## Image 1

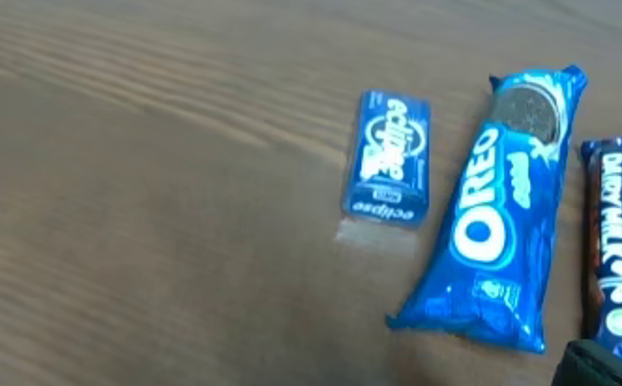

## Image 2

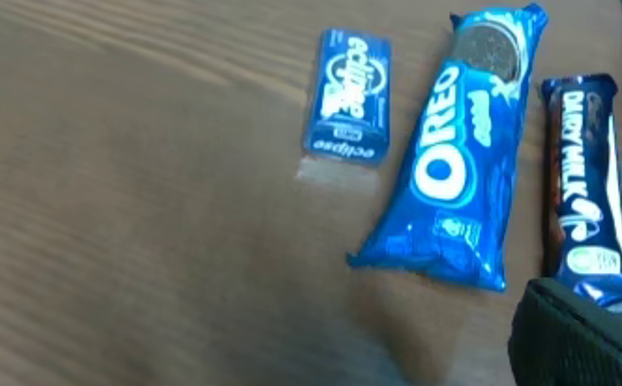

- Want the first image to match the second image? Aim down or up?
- down
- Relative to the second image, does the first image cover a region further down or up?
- up
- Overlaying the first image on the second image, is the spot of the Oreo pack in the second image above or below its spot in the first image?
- above
